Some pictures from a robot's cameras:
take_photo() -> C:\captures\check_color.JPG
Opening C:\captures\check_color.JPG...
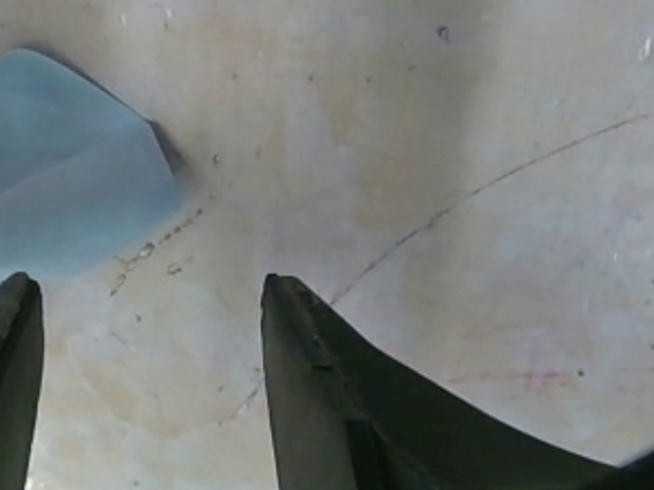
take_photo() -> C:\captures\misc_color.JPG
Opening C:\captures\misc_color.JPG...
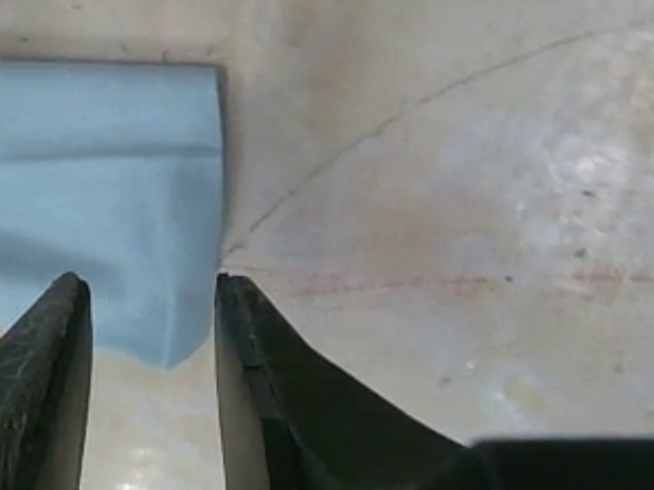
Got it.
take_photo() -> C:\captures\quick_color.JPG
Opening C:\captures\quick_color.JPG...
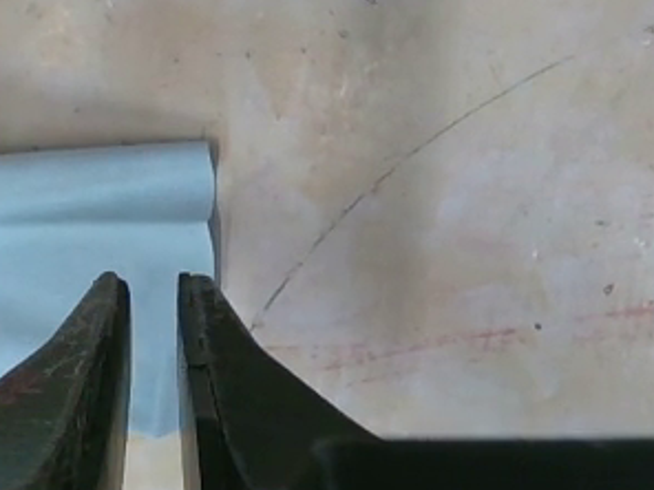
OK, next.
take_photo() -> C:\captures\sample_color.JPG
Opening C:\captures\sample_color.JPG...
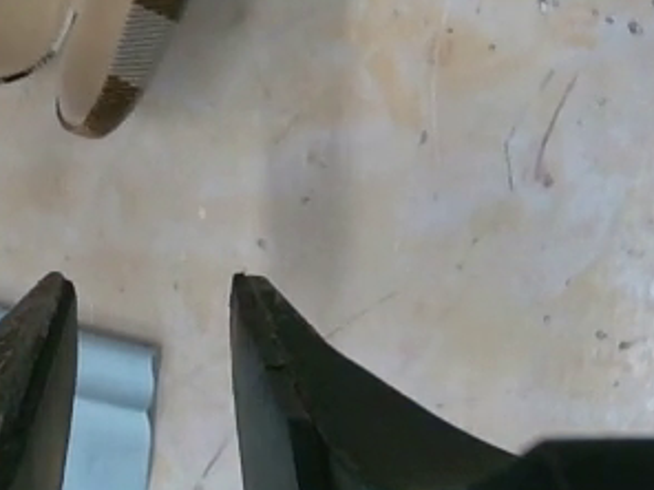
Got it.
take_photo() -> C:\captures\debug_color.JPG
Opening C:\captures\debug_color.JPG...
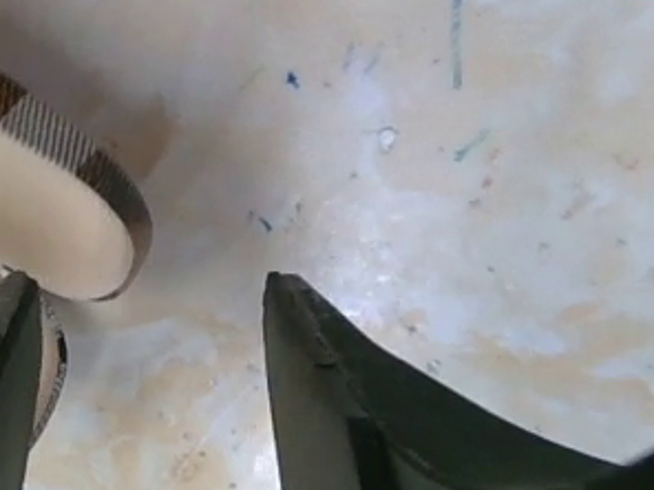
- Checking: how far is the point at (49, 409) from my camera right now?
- 19.5 cm
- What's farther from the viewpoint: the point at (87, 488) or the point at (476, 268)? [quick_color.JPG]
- The point at (476, 268)
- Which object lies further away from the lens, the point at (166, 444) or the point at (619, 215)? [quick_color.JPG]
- The point at (166, 444)
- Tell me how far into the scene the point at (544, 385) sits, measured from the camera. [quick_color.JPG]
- 18.1 cm
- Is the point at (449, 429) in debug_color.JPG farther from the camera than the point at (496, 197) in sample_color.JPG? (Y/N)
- N
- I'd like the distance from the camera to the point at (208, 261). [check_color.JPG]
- 19.4 cm
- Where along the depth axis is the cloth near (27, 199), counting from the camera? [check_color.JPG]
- 18.4 cm
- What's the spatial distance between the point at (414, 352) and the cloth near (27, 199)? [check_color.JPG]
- 8.9 cm
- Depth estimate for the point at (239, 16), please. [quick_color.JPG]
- 17.9 cm
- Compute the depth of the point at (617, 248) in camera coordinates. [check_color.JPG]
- 17.5 cm
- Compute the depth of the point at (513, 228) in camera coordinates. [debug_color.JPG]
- 21.4 cm
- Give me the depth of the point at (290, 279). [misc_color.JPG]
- 19.3 cm
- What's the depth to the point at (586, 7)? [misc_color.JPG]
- 16.9 cm
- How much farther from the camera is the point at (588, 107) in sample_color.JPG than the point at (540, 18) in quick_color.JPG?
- 5.0 cm
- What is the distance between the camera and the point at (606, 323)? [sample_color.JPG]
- 22.5 cm
